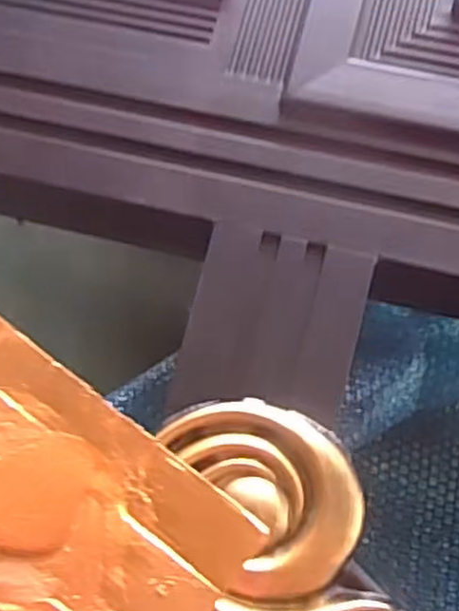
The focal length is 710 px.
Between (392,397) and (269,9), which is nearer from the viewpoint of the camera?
(269,9)

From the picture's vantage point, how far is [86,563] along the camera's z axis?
10.56 inches

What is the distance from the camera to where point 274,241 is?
1.498 ft

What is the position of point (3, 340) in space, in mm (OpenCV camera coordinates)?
(-94, 14, 288)

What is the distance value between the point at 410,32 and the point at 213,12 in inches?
4.96

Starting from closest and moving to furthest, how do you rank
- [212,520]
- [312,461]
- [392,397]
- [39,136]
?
[212,520] → [312,461] → [39,136] → [392,397]

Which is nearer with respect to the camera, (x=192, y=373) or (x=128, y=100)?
(x=192, y=373)

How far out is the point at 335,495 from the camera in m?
0.391

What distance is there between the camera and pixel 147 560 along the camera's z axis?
0.271 m

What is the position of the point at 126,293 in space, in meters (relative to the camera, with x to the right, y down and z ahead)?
(-0.105, -0.011, 0.731)

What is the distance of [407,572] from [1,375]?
1.766ft

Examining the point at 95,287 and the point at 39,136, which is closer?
the point at 39,136

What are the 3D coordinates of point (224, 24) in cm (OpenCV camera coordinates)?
(-0.5, -17.9, 49.9)

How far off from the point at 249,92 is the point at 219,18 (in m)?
0.056

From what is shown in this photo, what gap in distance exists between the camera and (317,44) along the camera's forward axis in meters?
0.493

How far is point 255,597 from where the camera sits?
381mm

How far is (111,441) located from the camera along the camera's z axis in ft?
0.936

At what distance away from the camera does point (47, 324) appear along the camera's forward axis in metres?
0.739

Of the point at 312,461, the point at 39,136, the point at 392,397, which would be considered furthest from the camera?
the point at 392,397

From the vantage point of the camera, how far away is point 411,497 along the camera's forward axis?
71.9 cm

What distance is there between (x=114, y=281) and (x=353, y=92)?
0.330 meters

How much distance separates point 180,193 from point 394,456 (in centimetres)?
40.2
